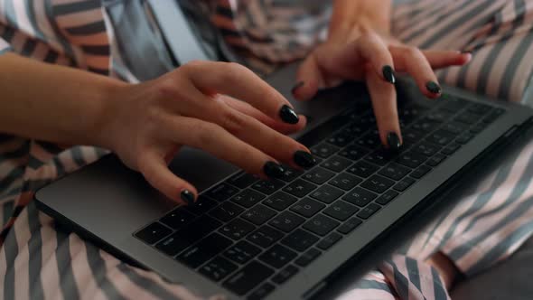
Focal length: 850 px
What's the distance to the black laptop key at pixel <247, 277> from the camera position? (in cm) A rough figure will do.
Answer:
approx. 44 centimeters
